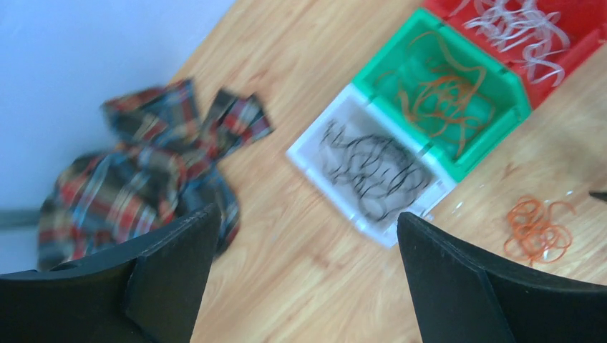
To pick up the green tray seen at column 397, row 71, how wide is it across?
Roughly 121mm
What is the distance between the camera and the red tray seen at column 583, row 21?
Roughly 353mm
How much length does the green tray seen at column 397, row 71 have?
Roughly 181mm
